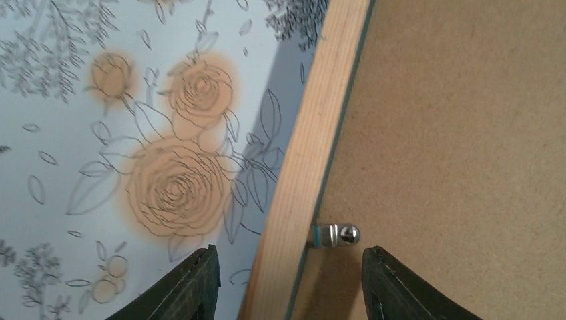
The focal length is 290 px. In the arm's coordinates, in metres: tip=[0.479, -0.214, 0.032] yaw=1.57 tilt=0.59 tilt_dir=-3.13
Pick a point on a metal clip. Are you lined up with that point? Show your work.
Metal clip: at (329, 236)
Spot straight below the gripper: (289, 263)
Gap right in the picture ≈ 0.014 m
Gap up in the picture ≈ 0.008 m
Picture right, in the arm's axes = (cos(yaw), sin(yaw)) = (cos(1.57), sin(1.57)) = (0.001, 1.000)
Picture up, in the arm's axes = (-sin(yaw), cos(yaw)) = (-1.000, 0.001)
Move = gap right × picture right + gap up × picture up = 0.014 × (0.001, 1.000) + 0.008 × (-1.000, 0.001) = (-0.008, 0.014) m
Goal = tip + move = (0.479, -0.214) + (-0.008, 0.014) = (0.471, -0.200) m
Length of the move = √((-0.008)² + 0.014²) = 0.016 m
Lined up (within 0.02 m)? 0.016 < 0.02, so yes
